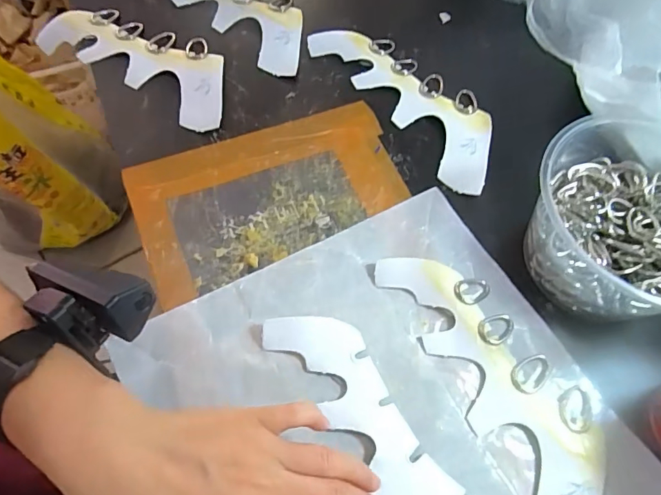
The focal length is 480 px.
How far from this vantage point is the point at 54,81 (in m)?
1.047

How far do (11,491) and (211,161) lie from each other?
0.271 metres

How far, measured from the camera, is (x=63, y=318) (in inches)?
9.84

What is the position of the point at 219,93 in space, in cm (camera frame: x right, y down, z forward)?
(-10.0, -13.9, 42.9)

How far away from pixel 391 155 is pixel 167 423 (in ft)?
0.907

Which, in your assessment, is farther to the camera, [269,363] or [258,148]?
[258,148]

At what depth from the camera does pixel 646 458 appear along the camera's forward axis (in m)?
0.305

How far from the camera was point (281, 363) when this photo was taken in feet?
1.041

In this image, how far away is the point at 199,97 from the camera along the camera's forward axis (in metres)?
0.426

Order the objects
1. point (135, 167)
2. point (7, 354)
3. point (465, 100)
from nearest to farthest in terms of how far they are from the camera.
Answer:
point (7, 354), point (135, 167), point (465, 100)

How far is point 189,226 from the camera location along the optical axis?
0.367 meters

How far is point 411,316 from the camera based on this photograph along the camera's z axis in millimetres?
340

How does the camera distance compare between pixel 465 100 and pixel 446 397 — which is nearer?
pixel 446 397

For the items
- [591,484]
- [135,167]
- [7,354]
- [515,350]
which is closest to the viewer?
[7,354]

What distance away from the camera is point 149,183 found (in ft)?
1.269

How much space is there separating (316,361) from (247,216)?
12.8cm

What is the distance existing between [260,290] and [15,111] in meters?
0.811

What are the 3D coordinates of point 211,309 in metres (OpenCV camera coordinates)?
(-0.082, 0.043, 0.329)

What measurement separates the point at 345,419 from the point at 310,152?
22.2 centimetres

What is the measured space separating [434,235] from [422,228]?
11mm

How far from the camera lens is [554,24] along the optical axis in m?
0.428

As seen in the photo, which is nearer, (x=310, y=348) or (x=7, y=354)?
(x=7, y=354)

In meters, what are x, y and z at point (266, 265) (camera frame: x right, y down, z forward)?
(-0.047, 0.013, 0.351)
